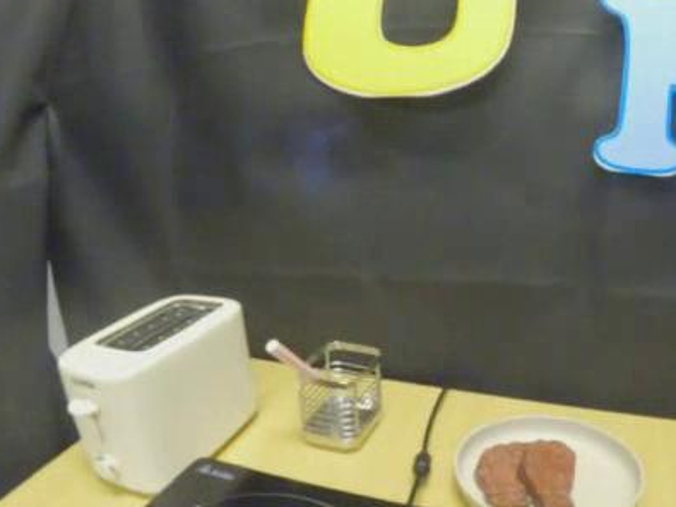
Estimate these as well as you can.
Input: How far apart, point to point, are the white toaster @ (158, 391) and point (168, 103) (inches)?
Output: 22.2 inches
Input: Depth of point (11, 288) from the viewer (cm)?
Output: 87.4 centimeters
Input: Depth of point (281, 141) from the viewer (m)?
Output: 0.798 meters
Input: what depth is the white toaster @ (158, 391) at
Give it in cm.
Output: 53.2 centimeters
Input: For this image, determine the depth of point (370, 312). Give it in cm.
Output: 79.1 centimeters
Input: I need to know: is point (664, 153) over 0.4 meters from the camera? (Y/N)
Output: Y
